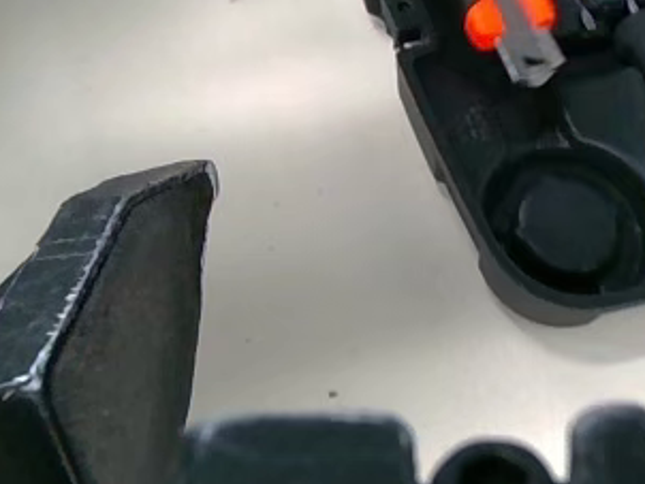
pixel 488,224 observed depth: 25 cm.
distance from camera to pixel 26,320: 7 cm.
measured depth of pixel 387,126: 29 cm.
pixel 391,15 observed depth: 28 cm.
pixel 45,143 ↔ pixel 26,320 distance: 23 cm.
